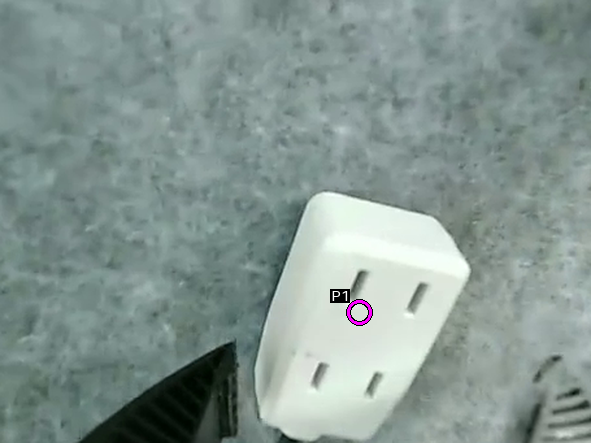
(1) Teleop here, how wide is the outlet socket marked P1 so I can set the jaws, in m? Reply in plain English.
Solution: Edge to edge, the outlet socket marked P1 spans 0.033 meters.
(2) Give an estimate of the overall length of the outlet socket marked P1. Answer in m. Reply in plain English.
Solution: The physical length of the outlet socket marked P1 comes to roughly 0.051 meters.
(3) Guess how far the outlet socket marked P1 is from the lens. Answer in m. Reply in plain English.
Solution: The camera sees the outlet socket marked P1 at a depth of 0.108 meters.
